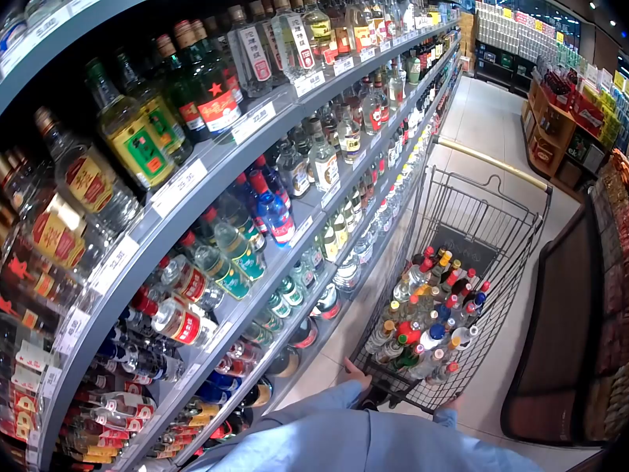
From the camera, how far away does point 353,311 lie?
133.9 centimetres

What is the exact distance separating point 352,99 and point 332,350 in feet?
4.06

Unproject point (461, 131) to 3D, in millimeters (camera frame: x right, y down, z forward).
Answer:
(1507, -1054, 1958)

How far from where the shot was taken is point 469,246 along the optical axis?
0.77 meters

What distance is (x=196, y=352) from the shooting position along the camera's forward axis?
0.54m

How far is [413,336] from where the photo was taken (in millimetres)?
698

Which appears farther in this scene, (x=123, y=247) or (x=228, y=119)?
(x=228, y=119)

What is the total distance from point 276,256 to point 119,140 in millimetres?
484

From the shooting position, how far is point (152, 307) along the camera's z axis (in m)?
0.37

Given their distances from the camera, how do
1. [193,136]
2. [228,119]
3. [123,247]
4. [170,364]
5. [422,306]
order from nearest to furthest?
[123,247]
[228,119]
[193,136]
[170,364]
[422,306]

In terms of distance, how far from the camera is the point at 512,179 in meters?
1.56

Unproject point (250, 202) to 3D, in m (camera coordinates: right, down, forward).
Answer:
(-0.164, -0.085, 0.598)

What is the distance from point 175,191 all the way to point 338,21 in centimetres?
68.2

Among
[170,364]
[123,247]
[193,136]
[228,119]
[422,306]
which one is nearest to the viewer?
[123,247]

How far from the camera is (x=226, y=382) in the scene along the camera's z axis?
2.357ft

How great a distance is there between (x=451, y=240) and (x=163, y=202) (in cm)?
89.3

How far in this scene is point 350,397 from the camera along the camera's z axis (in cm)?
46.9

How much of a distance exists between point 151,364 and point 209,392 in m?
0.38

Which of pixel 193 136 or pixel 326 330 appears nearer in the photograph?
pixel 193 136

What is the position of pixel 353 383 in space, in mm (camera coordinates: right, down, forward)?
(97, 362, 509)

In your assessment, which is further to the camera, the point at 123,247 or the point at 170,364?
the point at 170,364

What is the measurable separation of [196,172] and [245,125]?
0.12m

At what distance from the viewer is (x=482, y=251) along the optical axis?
1077mm
